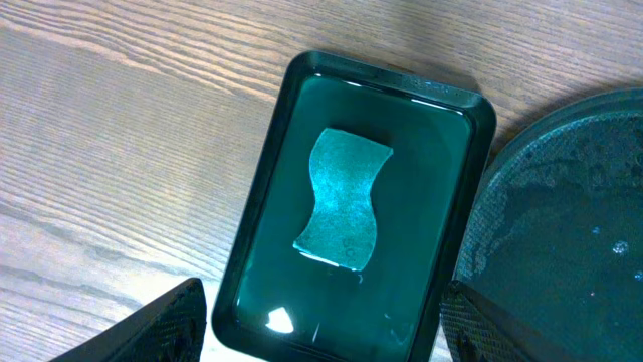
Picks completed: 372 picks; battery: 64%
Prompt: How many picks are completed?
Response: 372 picks are completed.

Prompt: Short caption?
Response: Teal sponge in a dark tray

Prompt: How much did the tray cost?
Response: Can't tell from the photo

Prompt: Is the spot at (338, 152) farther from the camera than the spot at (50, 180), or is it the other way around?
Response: the spot at (50, 180)

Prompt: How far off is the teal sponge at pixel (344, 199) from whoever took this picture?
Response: about 0.290 metres

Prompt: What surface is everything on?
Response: Everything is on a surface with a wood-grain pattern.

